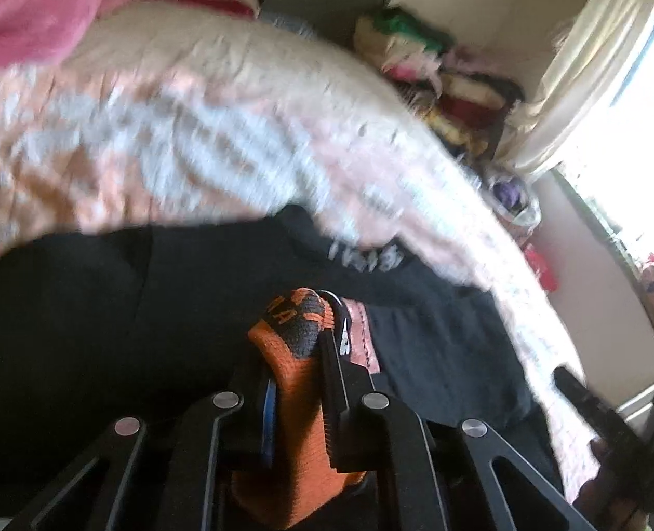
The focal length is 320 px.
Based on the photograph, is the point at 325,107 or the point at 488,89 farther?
the point at 488,89

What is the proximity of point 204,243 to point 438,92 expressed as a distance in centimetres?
162.8

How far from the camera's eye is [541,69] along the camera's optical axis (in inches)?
55.58

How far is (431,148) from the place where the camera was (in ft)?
2.62

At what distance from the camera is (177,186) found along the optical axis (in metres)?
0.25

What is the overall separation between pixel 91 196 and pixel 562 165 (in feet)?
7.04

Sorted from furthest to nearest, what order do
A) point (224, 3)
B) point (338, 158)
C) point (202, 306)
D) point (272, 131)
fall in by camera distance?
point (224, 3) > point (338, 158) > point (272, 131) > point (202, 306)

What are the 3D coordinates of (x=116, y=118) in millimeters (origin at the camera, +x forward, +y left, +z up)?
(273, 231, 167)

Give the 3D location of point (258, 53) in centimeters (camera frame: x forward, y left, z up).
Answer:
(71.4, 17.1, 57.5)

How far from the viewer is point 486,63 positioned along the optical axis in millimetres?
1436

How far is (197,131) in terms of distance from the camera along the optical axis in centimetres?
32.0

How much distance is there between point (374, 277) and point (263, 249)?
0.11 meters

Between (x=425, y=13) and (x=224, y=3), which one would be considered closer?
(x=224, y=3)

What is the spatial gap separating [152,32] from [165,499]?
882mm

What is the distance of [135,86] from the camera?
0.32m

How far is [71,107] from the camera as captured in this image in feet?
0.82

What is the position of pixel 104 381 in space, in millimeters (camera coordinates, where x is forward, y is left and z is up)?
(121, 107, -58)

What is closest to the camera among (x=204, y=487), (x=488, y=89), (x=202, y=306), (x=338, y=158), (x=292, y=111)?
(x=204, y=487)

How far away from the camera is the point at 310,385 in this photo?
0.10 metres

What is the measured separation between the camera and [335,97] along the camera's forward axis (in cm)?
70.7

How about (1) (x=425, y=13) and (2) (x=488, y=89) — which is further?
(1) (x=425, y=13)

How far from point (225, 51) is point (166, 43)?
149 mm

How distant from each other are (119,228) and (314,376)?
0.544 feet
